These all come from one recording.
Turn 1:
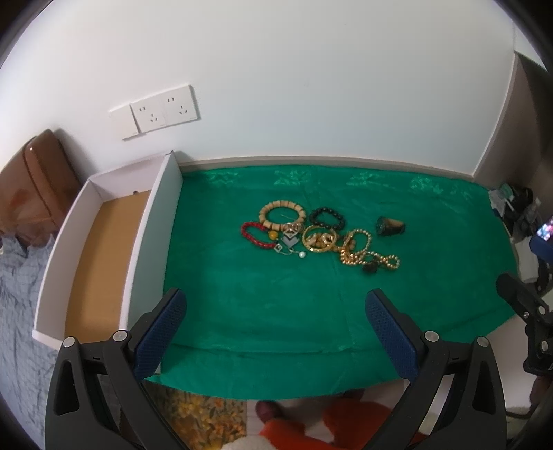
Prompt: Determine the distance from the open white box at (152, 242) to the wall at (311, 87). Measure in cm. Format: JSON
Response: {"value_cm": 44.4}

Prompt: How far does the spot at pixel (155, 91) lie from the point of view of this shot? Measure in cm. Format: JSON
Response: {"value_cm": 35.9}

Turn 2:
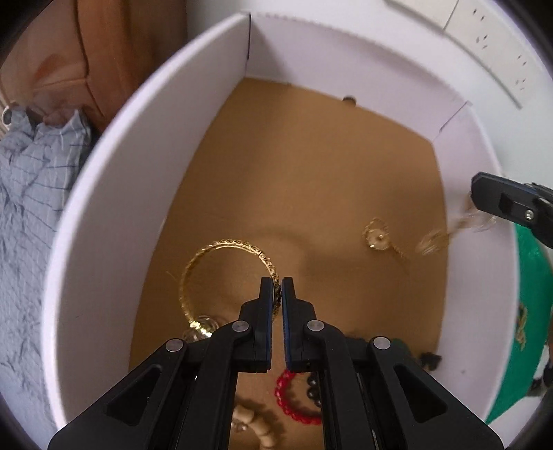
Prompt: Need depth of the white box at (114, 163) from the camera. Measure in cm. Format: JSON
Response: {"value_cm": 8.5}

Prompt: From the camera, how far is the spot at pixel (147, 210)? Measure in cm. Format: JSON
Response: {"value_cm": 13.5}

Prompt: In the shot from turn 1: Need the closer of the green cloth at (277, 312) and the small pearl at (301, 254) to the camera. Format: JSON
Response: {"value": "green cloth"}

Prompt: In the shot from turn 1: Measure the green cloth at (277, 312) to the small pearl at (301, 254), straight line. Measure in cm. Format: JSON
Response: {"value_cm": 11.7}

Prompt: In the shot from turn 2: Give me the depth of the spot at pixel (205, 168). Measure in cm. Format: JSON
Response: {"value_cm": 18.5}

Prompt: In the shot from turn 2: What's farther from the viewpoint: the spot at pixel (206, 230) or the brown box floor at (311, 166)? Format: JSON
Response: {"value": "brown box floor at (311, 166)"}

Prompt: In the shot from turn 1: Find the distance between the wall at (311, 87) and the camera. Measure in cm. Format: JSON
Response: {"value_cm": 37.5}

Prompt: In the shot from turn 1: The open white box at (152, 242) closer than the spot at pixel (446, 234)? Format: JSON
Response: {"value": true}

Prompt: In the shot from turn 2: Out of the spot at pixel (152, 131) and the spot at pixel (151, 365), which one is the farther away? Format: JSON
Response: {"value": "spot at pixel (152, 131)"}

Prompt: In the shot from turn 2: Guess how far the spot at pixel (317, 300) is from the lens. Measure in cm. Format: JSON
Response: {"value_cm": 16.3}

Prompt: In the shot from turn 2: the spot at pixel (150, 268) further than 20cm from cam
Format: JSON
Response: {"value": false}

